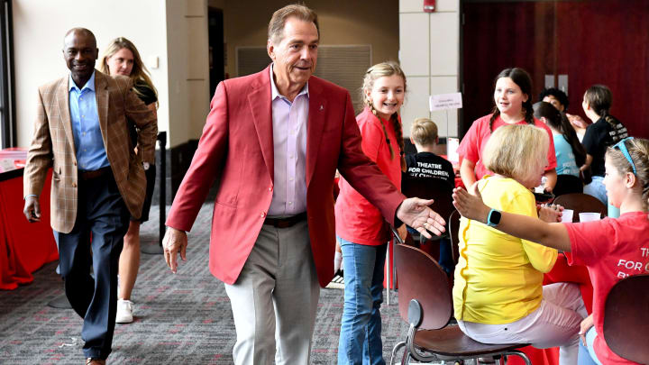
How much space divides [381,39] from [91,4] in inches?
194

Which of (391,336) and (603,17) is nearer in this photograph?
(391,336)

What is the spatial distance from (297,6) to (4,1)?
287 inches

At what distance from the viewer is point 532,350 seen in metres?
3.29

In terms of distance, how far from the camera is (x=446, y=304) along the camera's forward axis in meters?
2.72

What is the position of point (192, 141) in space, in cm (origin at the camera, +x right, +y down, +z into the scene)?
(-171, -54, 992)

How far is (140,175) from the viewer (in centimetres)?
403

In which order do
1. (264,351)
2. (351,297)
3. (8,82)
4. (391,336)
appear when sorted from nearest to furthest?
(264,351) → (351,297) → (391,336) → (8,82)

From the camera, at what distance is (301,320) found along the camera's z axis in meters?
2.71

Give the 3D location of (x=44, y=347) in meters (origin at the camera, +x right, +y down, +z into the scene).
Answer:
(-1.57, 0.93, 4.29)

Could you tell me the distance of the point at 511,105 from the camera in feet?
13.7

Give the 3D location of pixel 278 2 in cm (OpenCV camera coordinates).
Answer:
(-75, -291, 1233)

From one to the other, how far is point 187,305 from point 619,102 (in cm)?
746

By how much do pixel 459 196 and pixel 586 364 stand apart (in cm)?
109

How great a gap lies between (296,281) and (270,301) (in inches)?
4.6

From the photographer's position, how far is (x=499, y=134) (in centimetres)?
270

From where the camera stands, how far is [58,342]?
4379 millimetres

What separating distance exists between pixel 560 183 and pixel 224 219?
128 inches

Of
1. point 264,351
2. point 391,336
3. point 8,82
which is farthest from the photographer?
point 8,82

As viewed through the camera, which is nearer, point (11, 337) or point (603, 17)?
point (11, 337)

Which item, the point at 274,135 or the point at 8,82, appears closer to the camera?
the point at 274,135

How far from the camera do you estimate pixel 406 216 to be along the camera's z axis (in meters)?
2.51

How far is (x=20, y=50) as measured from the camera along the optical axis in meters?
8.88
